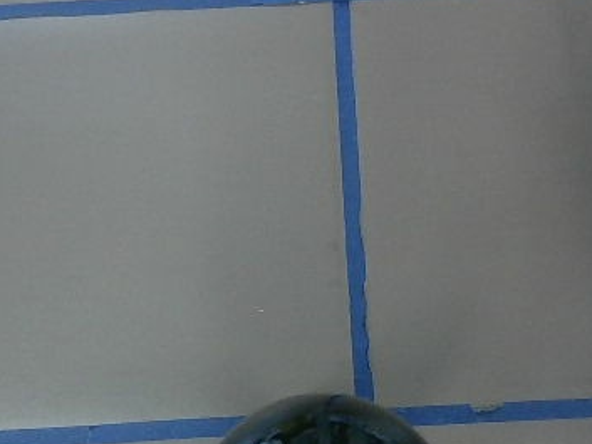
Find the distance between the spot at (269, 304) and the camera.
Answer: approximately 41.0 centimeters
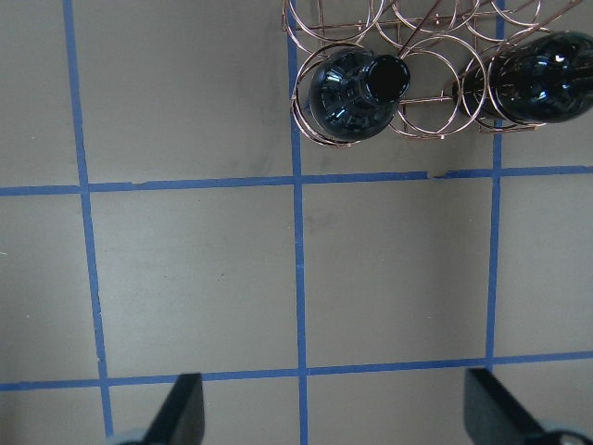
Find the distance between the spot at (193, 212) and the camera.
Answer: approximately 50.2 centimeters
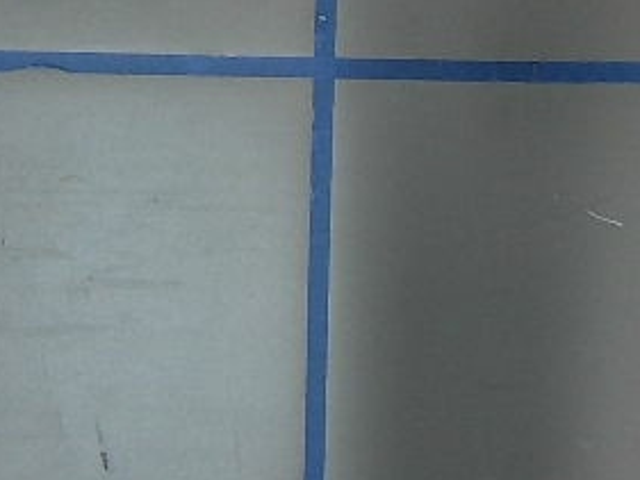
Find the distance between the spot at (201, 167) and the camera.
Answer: approximately 50.2 centimeters
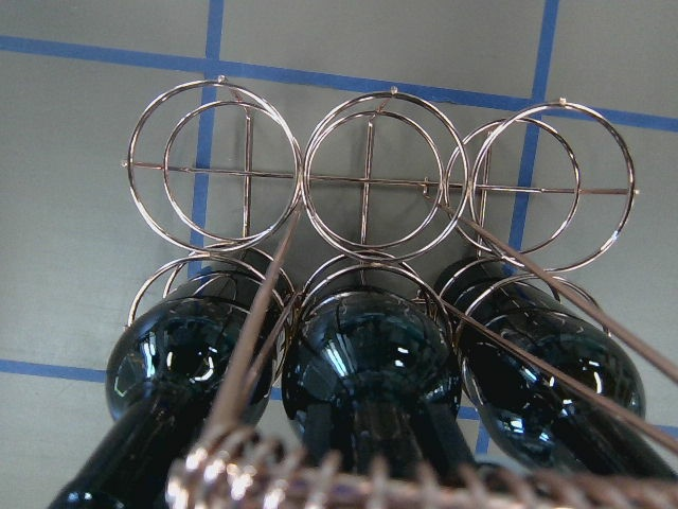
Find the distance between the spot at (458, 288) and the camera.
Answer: approximately 31.4 centimeters
